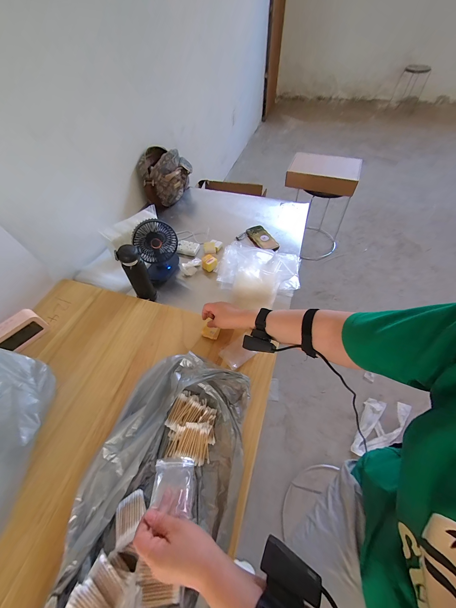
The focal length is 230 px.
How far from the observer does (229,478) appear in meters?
0.470

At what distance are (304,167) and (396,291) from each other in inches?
34.43

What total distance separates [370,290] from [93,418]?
1.434 m

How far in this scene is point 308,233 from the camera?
1.867 m

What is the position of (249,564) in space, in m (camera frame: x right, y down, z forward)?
(0.071, 0.866, 0.772)

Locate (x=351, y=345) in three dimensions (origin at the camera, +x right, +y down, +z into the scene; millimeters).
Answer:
(189, 64, 357)

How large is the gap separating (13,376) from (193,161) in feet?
8.243

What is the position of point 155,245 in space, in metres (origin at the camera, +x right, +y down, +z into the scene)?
(-0.255, -0.205, 0.819)

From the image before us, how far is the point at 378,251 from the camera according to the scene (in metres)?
1.678

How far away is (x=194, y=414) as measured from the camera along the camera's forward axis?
525 millimetres

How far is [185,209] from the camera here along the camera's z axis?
49.94 inches

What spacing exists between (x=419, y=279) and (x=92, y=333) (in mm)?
1673

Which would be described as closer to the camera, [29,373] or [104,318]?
[29,373]

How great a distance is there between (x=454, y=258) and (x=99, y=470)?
2.131 metres

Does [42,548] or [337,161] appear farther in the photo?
[337,161]

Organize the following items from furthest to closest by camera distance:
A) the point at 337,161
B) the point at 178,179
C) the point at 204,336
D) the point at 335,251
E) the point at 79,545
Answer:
the point at 335,251 → the point at 337,161 → the point at 178,179 → the point at 204,336 → the point at 79,545

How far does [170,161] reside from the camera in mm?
1121

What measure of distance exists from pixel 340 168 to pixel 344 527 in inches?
59.63

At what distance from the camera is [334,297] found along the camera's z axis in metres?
1.333

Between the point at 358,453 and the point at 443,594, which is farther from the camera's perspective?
the point at 358,453

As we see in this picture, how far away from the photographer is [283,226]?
1113 millimetres

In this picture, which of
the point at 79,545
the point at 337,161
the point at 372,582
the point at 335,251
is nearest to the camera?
the point at 372,582

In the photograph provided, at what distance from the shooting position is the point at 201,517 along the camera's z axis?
427 mm
